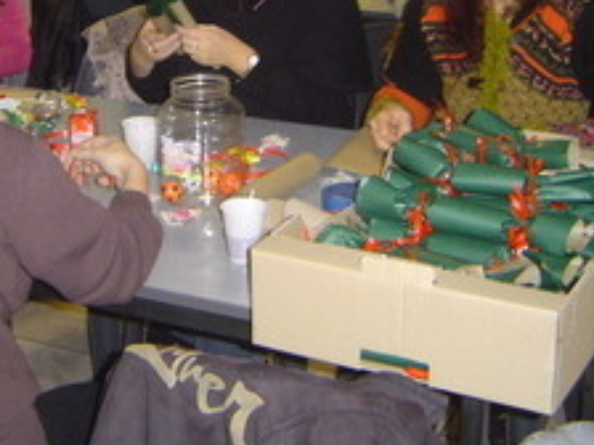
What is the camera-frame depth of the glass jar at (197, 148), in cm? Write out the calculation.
Opposite edges: (199, 73), (204, 207)
Actual size parallel to the image plane ≈ 25.6 cm
Size in pixels = √((204 - 199)² + (207 - 73)²) = 134 px
Focal length ≈ 1210 px
Depth = focal length · actual size / size in pixels = 1210 · 25.6 / 134 = 231.2 cm
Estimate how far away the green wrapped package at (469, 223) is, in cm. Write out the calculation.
Opposite edges: (425, 208), (514, 224)
Actual size parallel to the image plane ≈ 12.2 cm
Size in pixels = √((514 - 425)² + (224 - 208)²) = 90 px
Depth = focal length · actual size / size in pixels = 1210 · 12.2 / 90 = 164.0 cm
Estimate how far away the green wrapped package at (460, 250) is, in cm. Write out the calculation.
Opposite edges: (422, 243), (507, 257)
Actual size parallel to the image plane ≈ 11.5 cm
Size in pixels = √((507 - 422)² + (257 - 243)²) = 86 px
Depth = focal length · actual size / size in pixels = 1210 · 11.5 / 86 = 161.8 cm
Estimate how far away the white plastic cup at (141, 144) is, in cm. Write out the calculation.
Opposite edges: (148, 115), (148, 171)
Actual size parallel to the image plane ≈ 10.2 cm
Size in pixels = 171 - 115 = 56 px
Depth = focal length · actual size / size in pixels = 1210 · 10.2 / 56 = 220.4 cm
